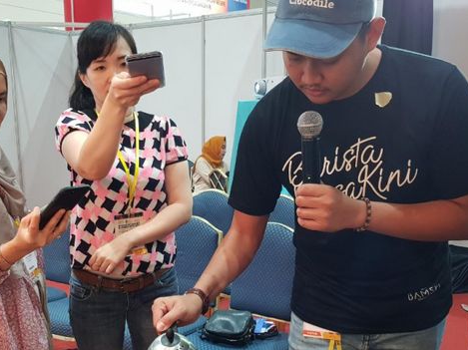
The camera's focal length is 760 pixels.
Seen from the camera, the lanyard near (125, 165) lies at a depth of 2.09 m.
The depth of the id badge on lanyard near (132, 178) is 2.10 m.
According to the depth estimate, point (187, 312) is 1.62 m from the camera.
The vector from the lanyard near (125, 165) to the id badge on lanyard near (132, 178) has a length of 0.04 m.
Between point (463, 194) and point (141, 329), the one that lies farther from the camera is point (141, 329).
